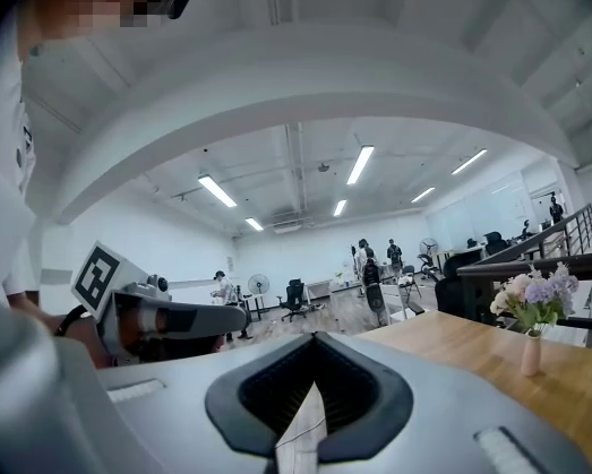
<question>Give me the depth of the spot at [269, 230]. Give it in feet. No need to be exact. Answer in JSON.</question>
<answer>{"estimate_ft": 18}</answer>
<question>Find the depth of the spot at [389, 98]. Give it in feet. No need to be exact. Answer in JSON.</question>
<answer>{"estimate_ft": 3}</answer>
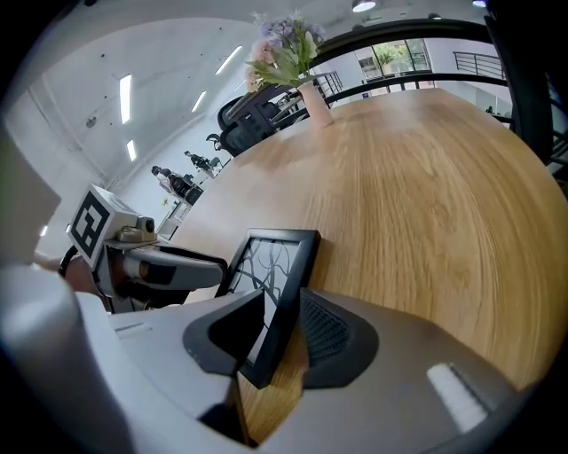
<question>Give me the depth of the vase at [317, 102]. Give it in feet. No need to be exact. Answer in JSON.</question>
<answer>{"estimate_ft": 1}</answer>
<question>Find the depth of the spot at [299, 160]. Give it in feet. No need to be exact. Answer in JSON.</question>
<answer>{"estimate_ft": 1}</answer>
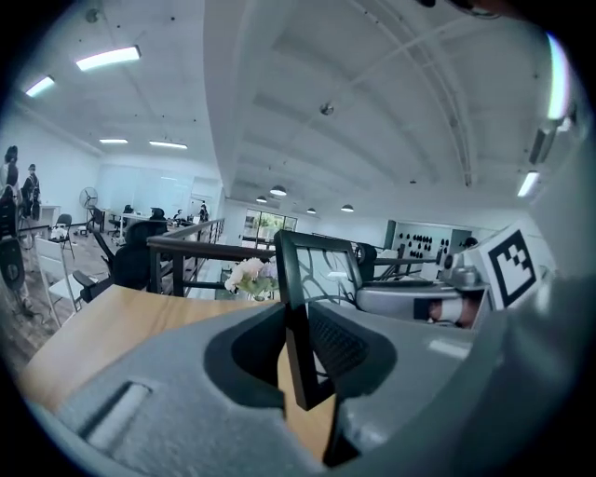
<question>Give me the depth of the spot at [298, 140]. Give it in feet. No need to be exact. Answer in JSON.</question>
<answer>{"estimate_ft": 12}</answer>
